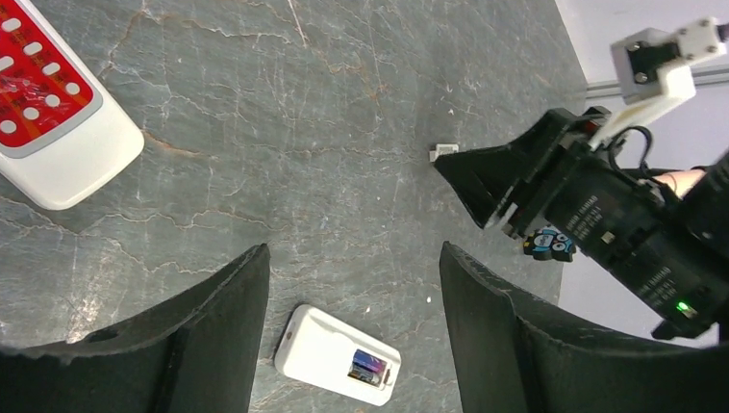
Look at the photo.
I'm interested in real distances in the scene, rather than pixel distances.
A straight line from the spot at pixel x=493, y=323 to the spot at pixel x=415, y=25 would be 14.4 inches long.
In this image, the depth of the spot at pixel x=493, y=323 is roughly 3.7 inches.
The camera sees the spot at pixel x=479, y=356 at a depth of 4.1 inches.
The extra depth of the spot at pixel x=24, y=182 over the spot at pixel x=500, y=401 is 3.1 inches.
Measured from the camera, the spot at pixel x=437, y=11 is 16.8 inches away.
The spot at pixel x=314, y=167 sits 12.0 inches from the camera.
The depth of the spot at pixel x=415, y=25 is 15.6 inches.
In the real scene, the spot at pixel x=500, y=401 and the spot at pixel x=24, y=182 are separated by 7.6 inches, point to point.
